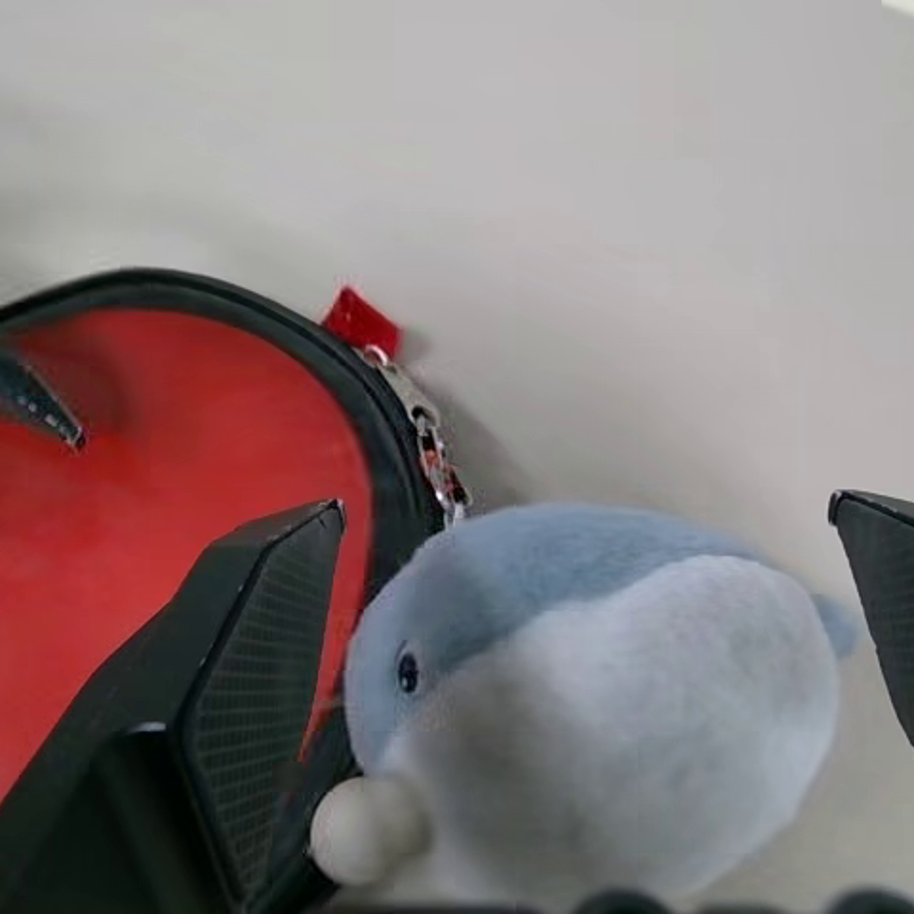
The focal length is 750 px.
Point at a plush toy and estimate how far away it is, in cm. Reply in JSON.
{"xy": [589, 694], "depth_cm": 11.1}
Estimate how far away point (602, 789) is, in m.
0.11
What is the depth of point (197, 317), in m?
0.21
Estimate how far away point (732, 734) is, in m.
0.11
